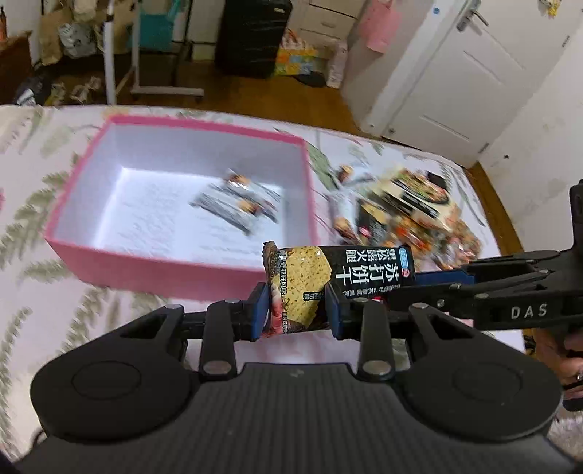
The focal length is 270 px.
**The surface at <270, 79> from the surface at <442, 221>, distance, in mm?**
1453

**Estimate the distance that separates the surface at <362, 168> and the surface at <164, 34>. (Unit: mm)**
1322

**Work out which of the surface at <442, 221> and the surface at <390, 138> is closer to the camera.**
surface at <442, 221>

**What distance is the surface at <164, 34> from the camera at, in mm?**
1044

**When you look at this photo, can you tell me which of the two, the surface at <270, 79> or the surface at <322, 223>, is positioned farther away from the camera that took it?**
surface at <270, 79>

**What's the distance from my viewpoint to the surface at <362, 168>, in mm?**
506

**How far away from the viewer does the surface at <192, 168> sit, in mm?**
396

